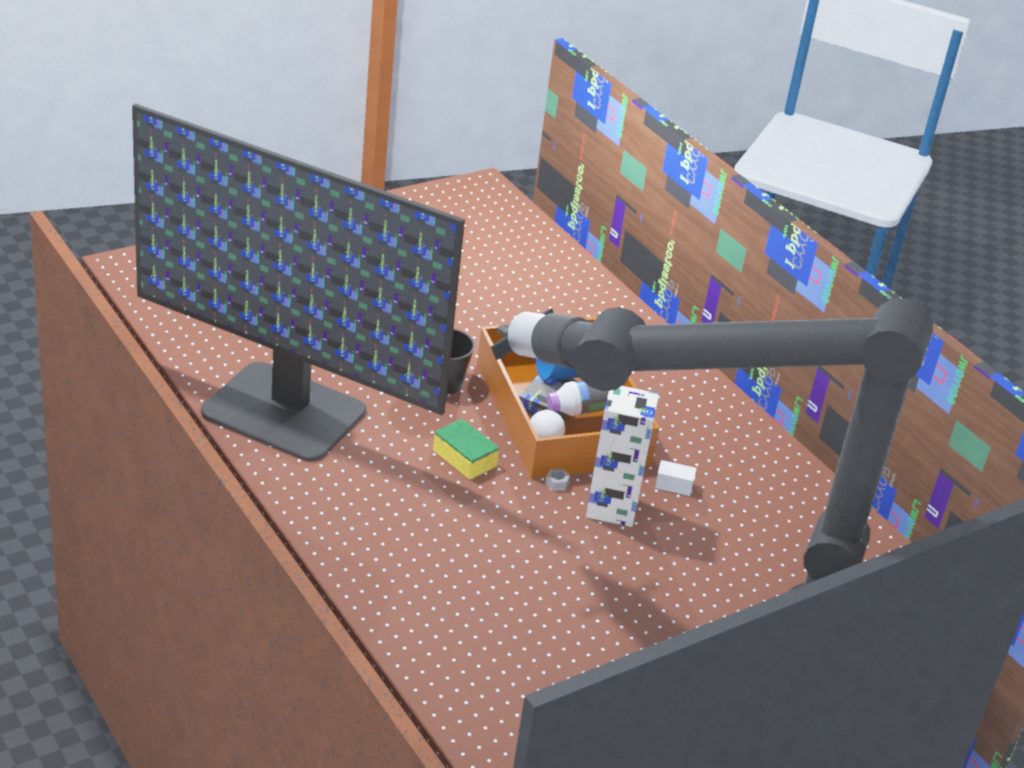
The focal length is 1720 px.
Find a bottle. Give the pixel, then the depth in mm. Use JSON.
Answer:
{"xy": [577, 399], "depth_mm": 2694}

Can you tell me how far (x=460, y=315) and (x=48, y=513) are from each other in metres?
1.30

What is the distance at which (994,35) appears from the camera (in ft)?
18.23

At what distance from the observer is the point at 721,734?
85.69 inches

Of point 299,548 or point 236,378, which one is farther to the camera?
point 236,378

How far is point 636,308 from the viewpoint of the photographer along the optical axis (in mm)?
3043

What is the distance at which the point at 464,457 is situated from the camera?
2.60m

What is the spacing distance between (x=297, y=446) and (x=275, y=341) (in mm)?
163

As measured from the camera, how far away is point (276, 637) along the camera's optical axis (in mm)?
2363

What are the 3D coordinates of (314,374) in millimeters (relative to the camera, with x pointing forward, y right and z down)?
(2787, -320, -15)

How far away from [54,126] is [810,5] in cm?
203.6

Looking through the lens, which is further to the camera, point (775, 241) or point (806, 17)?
point (806, 17)

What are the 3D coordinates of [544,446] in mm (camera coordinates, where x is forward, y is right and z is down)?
(2600, 49, 94)

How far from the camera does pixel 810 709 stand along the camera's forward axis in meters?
2.27

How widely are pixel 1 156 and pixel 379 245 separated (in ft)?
8.27

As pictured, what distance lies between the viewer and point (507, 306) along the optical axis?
3.00m

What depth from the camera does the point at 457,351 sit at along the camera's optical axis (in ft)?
9.20

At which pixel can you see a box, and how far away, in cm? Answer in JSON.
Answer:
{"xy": [621, 455], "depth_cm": 249.5}

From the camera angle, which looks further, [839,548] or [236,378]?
[236,378]
